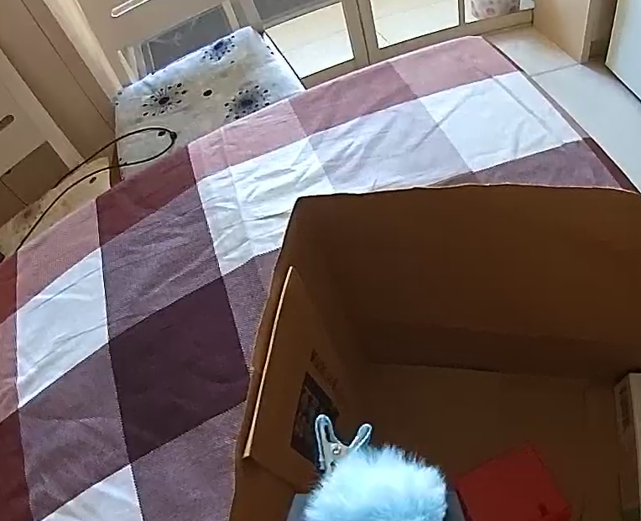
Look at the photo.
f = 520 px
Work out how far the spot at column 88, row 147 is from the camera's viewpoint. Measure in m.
Approx. 1.090 m
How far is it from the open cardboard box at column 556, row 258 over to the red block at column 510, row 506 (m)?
Approx. 0.126 m
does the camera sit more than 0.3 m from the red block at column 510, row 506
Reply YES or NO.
NO
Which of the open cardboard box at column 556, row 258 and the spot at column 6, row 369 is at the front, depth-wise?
The open cardboard box at column 556, row 258
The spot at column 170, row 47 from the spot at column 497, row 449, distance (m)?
Approx. 1.204 m
